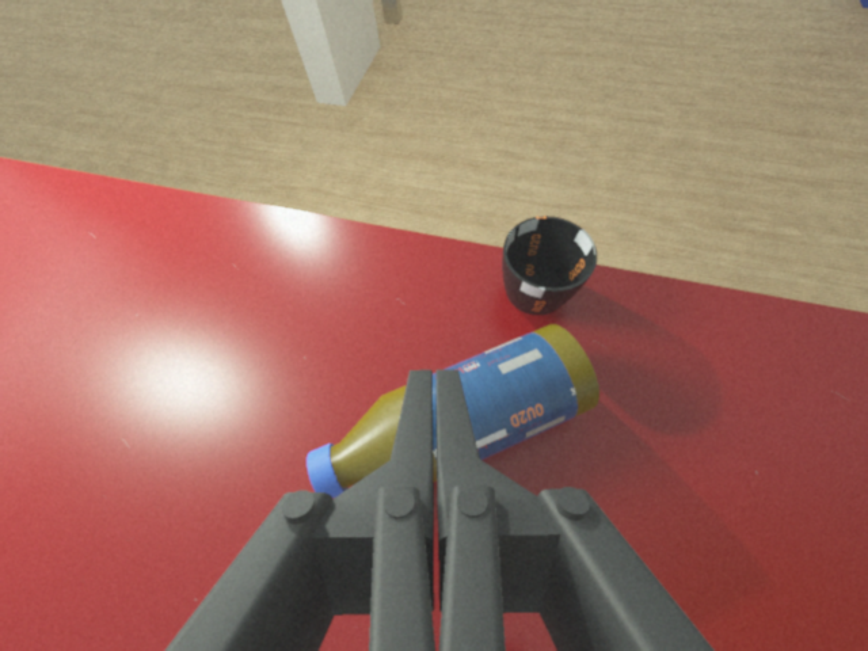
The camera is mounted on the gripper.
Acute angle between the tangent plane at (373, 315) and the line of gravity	90°
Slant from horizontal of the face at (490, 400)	10°
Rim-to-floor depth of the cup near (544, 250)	4.9 centimeters
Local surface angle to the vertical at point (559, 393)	56°
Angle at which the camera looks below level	64°
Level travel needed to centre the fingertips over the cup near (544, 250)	15.3 centimeters
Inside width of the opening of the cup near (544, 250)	6.1 centimeters
